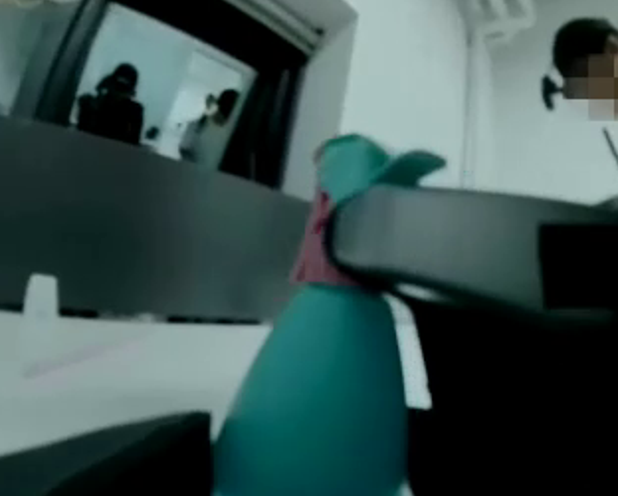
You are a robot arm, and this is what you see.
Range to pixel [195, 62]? 3.70 meters
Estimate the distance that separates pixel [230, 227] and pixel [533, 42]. 2.34 meters
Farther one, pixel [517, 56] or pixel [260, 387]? pixel [517, 56]
